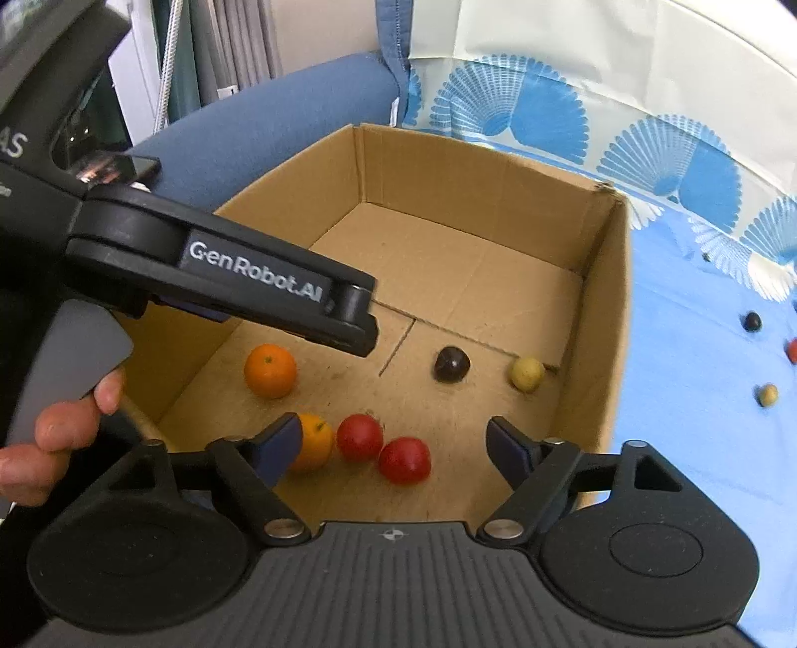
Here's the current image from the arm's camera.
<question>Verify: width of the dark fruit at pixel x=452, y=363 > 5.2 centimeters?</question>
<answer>no</answer>
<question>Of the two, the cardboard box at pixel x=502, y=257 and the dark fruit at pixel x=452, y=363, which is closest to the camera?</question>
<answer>the dark fruit</answer>
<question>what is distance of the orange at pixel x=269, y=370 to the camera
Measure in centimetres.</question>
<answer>24.4 centimeters</answer>
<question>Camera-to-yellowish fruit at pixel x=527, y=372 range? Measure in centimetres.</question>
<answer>25.2 centimeters</answer>
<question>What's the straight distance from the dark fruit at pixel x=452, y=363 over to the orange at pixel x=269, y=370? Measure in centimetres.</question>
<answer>12.7 centimeters</answer>
